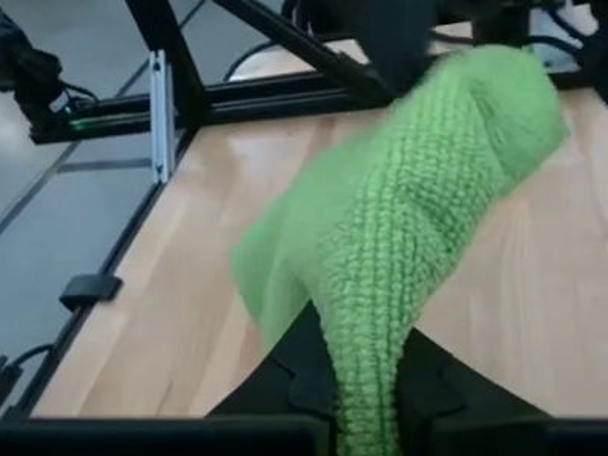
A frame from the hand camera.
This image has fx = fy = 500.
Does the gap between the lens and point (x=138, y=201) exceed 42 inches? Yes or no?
No.
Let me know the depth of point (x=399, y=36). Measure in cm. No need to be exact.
About 11 centimeters.
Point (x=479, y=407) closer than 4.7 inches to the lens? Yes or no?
Yes.
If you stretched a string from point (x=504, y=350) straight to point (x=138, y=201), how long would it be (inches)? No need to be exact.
About 16 inches.
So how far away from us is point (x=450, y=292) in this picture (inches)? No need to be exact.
About 15 inches.
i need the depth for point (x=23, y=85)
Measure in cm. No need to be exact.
About 66 centimeters.
